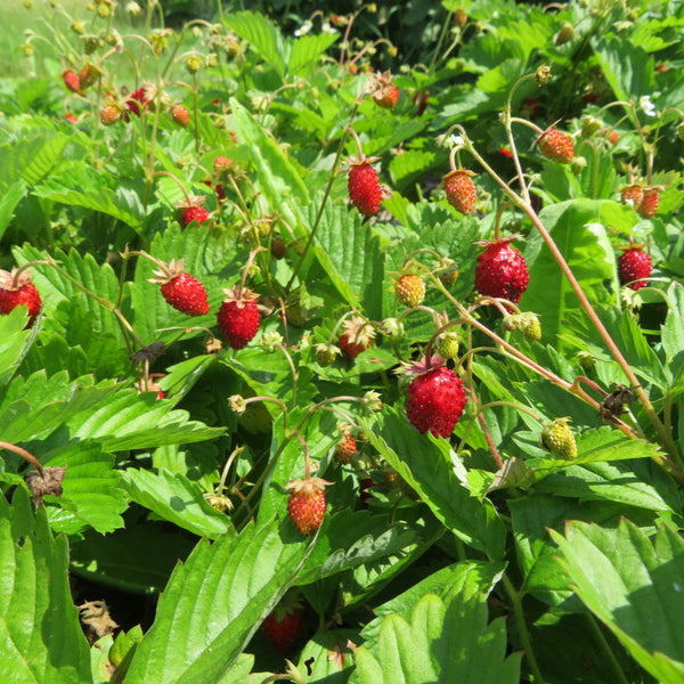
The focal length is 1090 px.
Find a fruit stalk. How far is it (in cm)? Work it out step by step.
Location: (585, 306)
Endpoints: (462, 128), (677, 470)
Size in pixels = √((677 - 462)² + (470 - 128)²) = 404 px
Real size ≈ 9.5 cm
Depth = focal length · real size / size in pixels = 1090 · 9.5 / 404 = 25.6 cm
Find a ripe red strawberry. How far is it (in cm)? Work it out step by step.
Location: (434, 398)
Endpoints: (432, 358), (438, 436)
Size in pixels = √((438 - 432)² + (436 - 358)²) = 78 px
Real size ≈ 1.8 cm
Depth = focal length · real size / size in pixels = 1090 · 1.8 / 78 = 25.2 cm
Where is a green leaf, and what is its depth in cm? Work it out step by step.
Location: (439, 646)
Endpoints: (355, 654), (505, 640)
Size in pixels = √((505 - 355)² + (654 - 640)²) = 151 px
Real size ≈ 3.0 cm
Depth = focal length · real size / size in pixels = 1090 · 3.0 / 151 = 21.7 cm
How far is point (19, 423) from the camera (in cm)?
24.1
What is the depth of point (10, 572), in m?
0.228
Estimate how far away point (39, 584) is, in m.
0.227
